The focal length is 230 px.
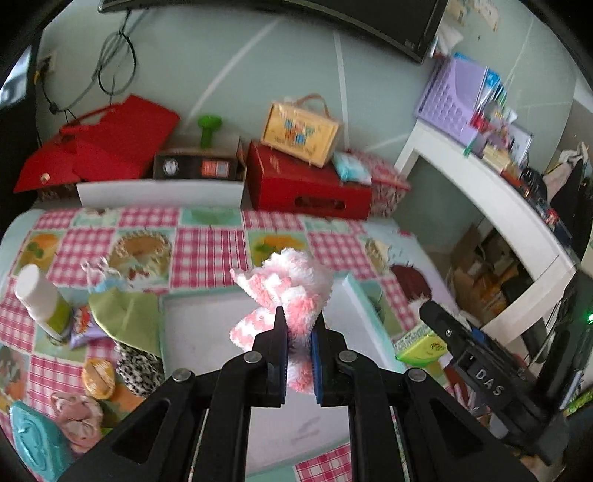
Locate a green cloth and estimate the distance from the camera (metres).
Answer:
(124, 315), 0.194 metres

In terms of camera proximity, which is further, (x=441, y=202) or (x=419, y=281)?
(x=441, y=202)

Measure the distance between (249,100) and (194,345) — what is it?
0.66 metres

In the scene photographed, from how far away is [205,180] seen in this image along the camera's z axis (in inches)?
16.88

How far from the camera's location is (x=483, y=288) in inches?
48.52

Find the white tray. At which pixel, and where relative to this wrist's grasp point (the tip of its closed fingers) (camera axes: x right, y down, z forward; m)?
(207, 311), offset (-0.117, 0.041, 0.152)

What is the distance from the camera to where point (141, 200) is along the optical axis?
393 millimetres

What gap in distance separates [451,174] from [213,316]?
724 mm

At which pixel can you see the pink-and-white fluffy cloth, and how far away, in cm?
(289, 293), 10.9 cm

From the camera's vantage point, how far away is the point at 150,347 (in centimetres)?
19.3

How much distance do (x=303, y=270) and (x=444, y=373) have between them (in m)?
0.38

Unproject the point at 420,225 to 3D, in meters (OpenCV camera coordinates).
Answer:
(0.730, -0.175, 1.185)

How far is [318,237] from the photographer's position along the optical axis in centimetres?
45.6

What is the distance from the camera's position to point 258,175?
1.728ft

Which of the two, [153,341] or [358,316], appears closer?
[153,341]

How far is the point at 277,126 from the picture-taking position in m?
0.56

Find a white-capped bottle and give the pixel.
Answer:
(40, 296)

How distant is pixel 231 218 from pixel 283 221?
106 mm

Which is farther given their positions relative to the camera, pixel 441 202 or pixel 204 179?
pixel 441 202

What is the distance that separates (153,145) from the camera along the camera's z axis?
38.9 centimetres

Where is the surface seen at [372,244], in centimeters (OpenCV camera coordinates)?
(17.5, -2.4, 49.8)
